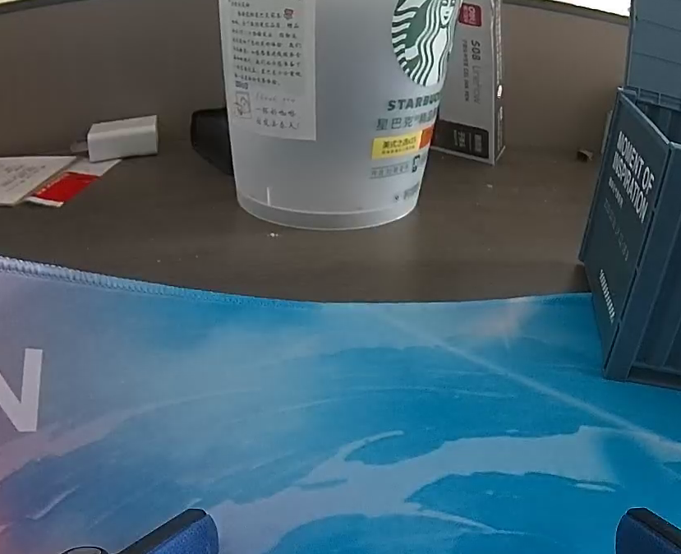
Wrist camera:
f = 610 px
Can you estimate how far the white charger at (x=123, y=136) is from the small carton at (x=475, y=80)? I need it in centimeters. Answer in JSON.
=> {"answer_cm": 26.3}
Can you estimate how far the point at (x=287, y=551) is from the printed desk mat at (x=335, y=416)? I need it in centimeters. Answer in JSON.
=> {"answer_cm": 5.7}
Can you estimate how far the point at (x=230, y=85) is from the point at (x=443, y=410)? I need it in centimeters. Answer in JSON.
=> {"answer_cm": 21.8}
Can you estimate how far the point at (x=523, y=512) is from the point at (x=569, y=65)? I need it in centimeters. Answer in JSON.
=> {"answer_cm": 43.0}
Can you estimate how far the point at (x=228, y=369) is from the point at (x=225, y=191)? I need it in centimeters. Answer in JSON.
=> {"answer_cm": 19.6}
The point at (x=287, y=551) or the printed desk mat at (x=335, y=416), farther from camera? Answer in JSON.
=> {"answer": "printed desk mat at (x=335, y=416)"}
